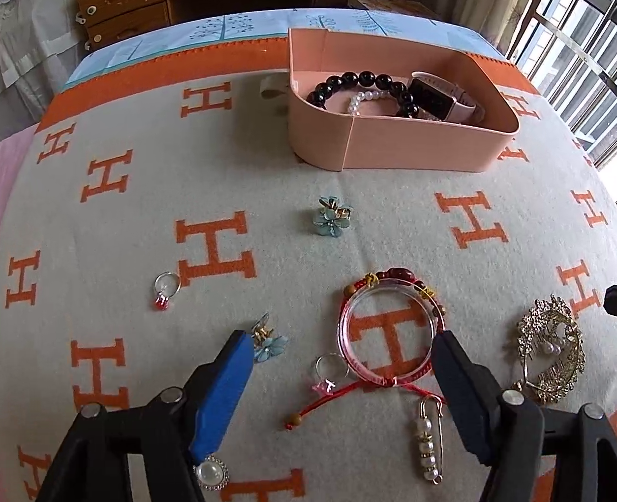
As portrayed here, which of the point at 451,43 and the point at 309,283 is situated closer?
the point at 309,283

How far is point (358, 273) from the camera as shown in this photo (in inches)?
6.63

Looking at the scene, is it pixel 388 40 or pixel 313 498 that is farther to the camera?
pixel 388 40

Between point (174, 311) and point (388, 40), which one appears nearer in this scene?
point (174, 311)

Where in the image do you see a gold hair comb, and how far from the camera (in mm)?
(549, 350), 143 mm

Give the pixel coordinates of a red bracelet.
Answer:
[389,318]

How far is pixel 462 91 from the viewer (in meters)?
0.22

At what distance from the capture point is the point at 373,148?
182 mm

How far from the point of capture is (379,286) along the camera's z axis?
6.39 inches

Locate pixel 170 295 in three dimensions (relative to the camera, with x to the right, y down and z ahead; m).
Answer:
(-0.078, 0.025, 0.157)

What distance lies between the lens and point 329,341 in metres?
0.15

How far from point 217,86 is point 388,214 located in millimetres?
195

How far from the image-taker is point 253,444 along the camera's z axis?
127mm

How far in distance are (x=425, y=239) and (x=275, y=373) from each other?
0.12 meters

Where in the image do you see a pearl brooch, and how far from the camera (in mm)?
[212,471], 119 mm

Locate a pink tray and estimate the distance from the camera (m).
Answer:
[418, 148], 0.184 m

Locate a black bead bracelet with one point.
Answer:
(360, 82)

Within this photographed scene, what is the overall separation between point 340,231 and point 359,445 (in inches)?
4.70

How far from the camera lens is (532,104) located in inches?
10.78

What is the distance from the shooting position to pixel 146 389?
13.5cm

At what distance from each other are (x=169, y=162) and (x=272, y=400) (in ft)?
0.57

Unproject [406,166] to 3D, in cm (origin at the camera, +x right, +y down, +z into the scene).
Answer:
(6.8, -6.0, 20.0)

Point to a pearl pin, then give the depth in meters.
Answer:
[428,439], 0.125 meters
